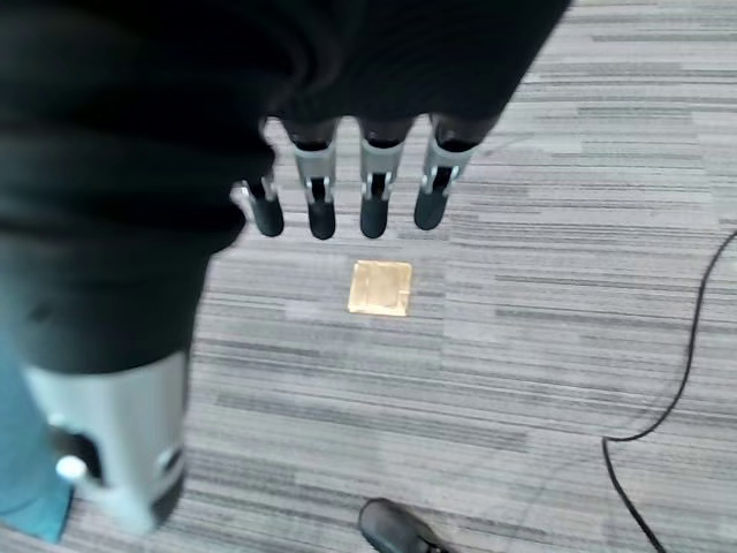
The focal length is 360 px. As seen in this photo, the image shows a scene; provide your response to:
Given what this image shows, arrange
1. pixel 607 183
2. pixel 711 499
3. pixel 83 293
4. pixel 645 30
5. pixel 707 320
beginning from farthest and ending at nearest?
pixel 645 30
pixel 607 183
pixel 707 320
pixel 711 499
pixel 83 293

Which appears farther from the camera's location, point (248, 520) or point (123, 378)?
point (248, 520)

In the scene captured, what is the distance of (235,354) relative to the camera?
0.693 metres

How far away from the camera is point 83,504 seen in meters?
0.619

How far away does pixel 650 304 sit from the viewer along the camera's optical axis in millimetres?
614

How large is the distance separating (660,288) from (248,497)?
0.776m

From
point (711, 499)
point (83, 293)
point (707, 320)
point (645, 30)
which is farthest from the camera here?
point (645, 30)

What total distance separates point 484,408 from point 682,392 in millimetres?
298

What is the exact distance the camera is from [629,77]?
803mm

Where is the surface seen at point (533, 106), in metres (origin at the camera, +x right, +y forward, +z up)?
(0.407, 0.813, 0.418)

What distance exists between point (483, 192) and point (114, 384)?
2.568 feet

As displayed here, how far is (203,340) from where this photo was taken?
715mm

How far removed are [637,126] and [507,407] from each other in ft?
2.135

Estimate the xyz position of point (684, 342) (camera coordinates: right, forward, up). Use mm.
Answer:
(536, 584, -78)

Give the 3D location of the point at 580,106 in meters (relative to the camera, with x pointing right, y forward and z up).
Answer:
(0.499, 0.792, 0.408)

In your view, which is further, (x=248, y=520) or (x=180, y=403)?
(x=248, y=520)

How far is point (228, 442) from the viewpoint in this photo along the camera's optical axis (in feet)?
2.076

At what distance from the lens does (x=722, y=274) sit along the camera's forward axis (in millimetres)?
614

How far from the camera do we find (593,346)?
0.601 meters

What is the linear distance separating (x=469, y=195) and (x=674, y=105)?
477mm

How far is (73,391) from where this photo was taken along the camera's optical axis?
60 millimetres

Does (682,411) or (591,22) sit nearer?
(682,411)

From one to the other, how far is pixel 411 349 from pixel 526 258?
0.903ft
